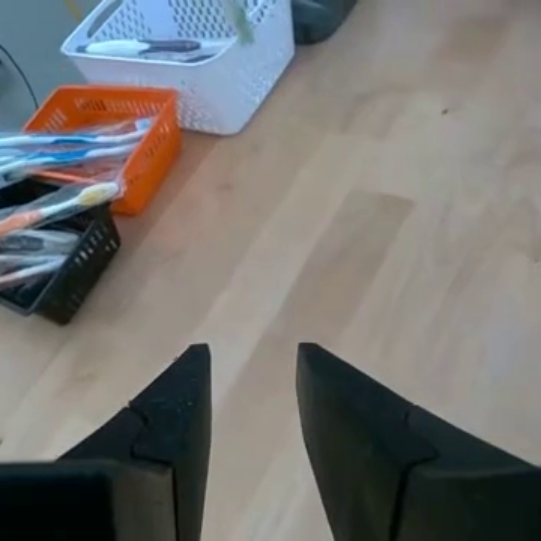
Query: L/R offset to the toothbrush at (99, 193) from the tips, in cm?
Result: 9.0 centimetres to the left
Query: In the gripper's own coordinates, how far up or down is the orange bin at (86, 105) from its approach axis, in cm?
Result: 4.9 centimetres up
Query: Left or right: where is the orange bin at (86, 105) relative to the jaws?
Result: left
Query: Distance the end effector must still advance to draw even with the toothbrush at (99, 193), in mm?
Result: about 265 millimetres
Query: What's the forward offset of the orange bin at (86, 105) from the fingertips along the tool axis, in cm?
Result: about 42.6 centimetres
